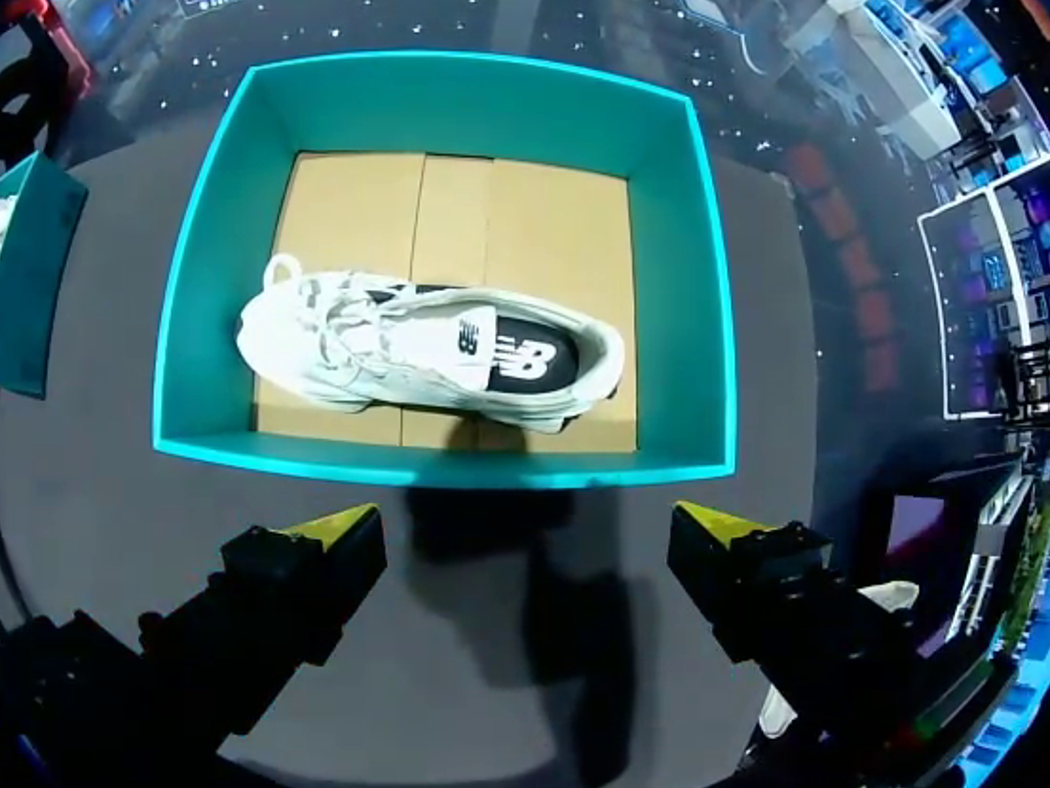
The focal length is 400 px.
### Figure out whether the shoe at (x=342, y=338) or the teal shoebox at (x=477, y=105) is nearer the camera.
the shoe

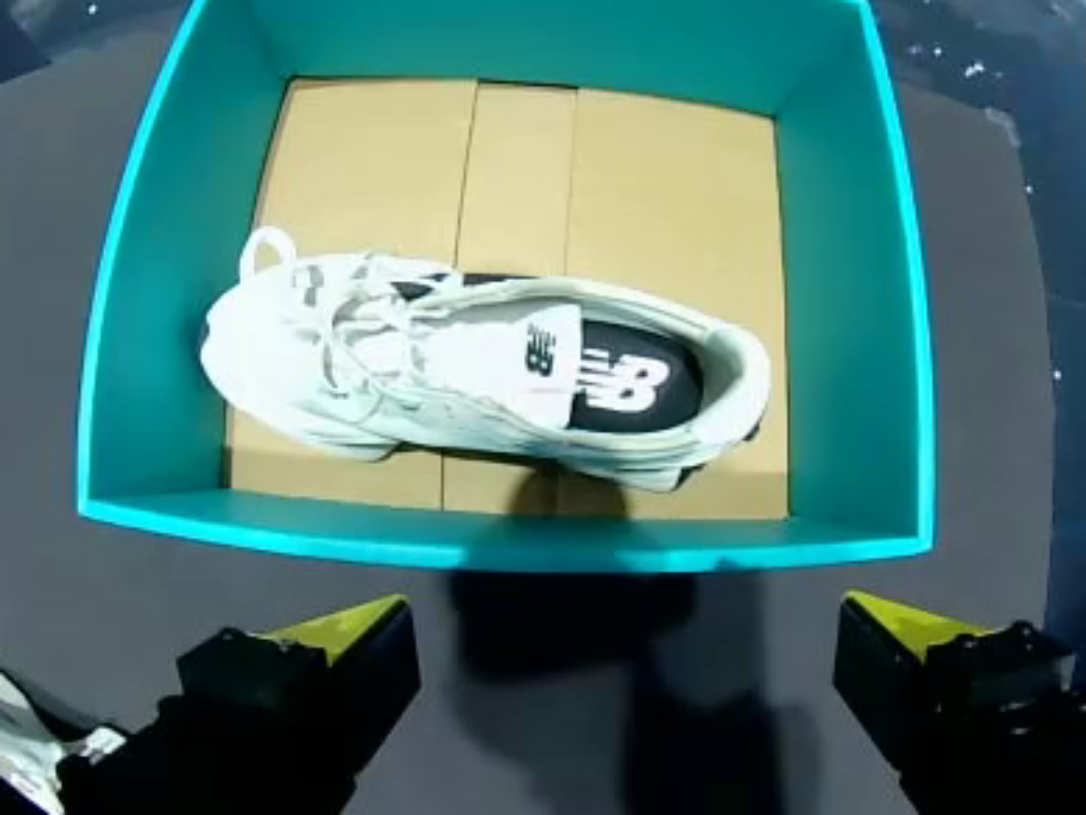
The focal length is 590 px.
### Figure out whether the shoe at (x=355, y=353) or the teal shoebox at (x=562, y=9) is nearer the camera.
the shoe

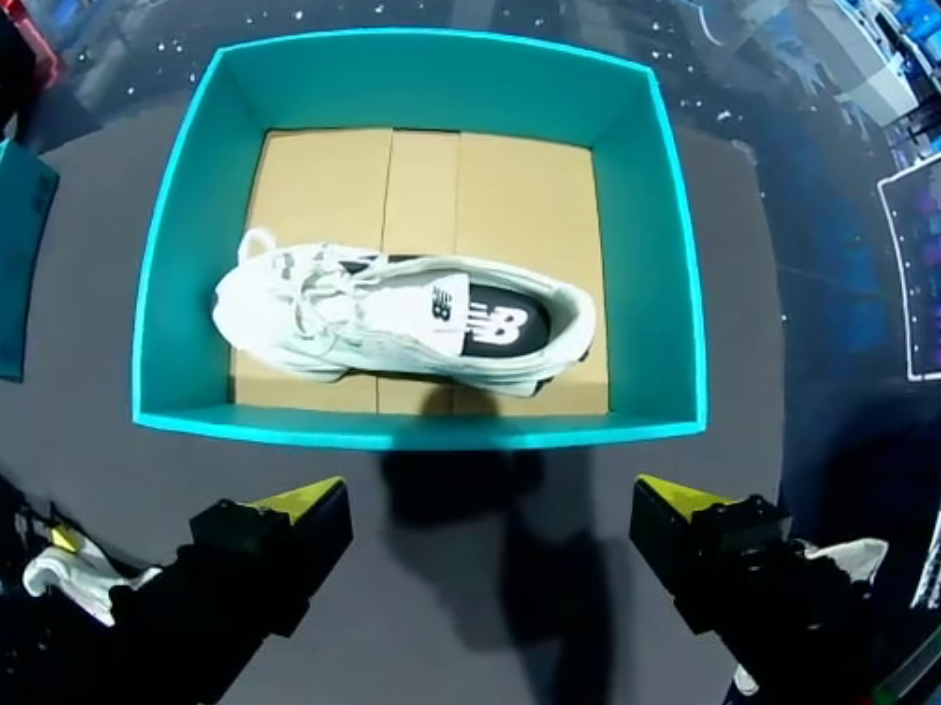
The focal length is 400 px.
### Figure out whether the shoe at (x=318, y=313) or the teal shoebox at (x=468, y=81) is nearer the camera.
the shoe

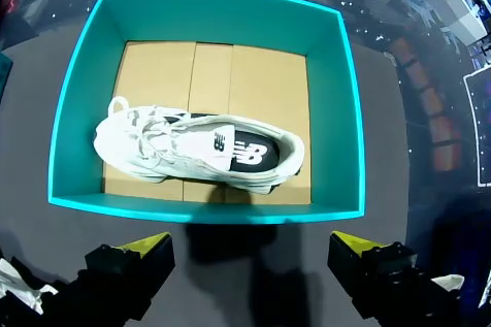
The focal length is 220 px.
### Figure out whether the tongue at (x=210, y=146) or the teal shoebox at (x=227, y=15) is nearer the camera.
the tongue

